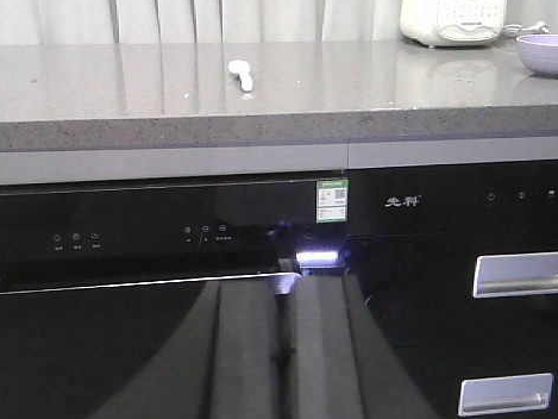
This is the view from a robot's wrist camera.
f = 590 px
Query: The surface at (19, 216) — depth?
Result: Around 0.795 m.
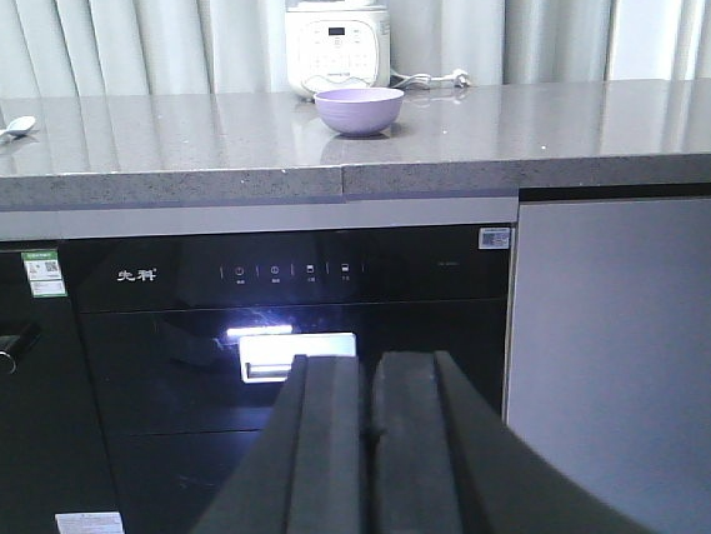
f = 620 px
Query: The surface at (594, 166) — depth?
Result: Around 0.773 m.
